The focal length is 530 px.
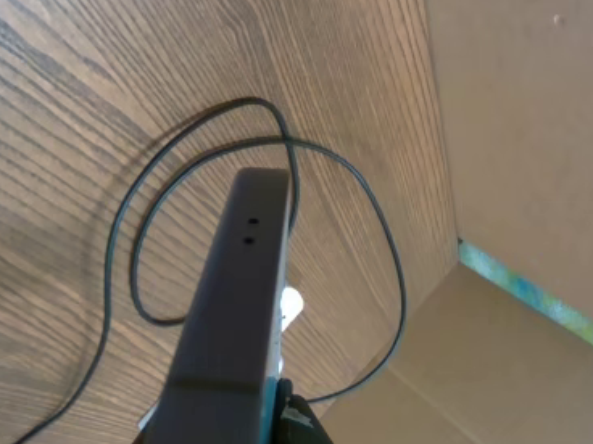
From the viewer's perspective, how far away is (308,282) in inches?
23.38

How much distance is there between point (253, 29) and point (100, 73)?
115 mm

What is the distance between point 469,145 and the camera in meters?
0.62

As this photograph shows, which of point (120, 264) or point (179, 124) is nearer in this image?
point (179, 124)

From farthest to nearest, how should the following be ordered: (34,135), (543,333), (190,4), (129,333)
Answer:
(543,333), (129,333), (190,4), (34,135)

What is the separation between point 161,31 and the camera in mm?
309

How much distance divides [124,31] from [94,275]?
0.17m

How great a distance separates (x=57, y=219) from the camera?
32.1cm

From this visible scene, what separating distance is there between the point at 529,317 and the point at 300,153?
1.767ft

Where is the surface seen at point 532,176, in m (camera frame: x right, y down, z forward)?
(0.245, -0.048, 0.579)

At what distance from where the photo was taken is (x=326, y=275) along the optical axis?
2.018 ft

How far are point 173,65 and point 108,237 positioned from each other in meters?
0.12

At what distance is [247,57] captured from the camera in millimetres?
366

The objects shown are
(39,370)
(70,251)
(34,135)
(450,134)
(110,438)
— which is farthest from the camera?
(450,134)

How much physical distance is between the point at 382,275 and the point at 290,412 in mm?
655

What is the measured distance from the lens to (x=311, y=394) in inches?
30.59

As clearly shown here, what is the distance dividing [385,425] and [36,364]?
1.943 feet

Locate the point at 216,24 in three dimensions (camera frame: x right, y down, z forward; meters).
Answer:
(-0.052, -0.127, 0.335)

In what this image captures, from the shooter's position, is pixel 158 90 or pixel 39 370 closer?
pixel 158 90

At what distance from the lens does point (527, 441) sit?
2.456 ft

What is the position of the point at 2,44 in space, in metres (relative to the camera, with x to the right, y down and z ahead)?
(-0.147, -0.090, 0.248)

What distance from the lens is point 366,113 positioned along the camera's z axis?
0.51 m

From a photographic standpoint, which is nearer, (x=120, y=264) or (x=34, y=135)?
(x=34, y=135)
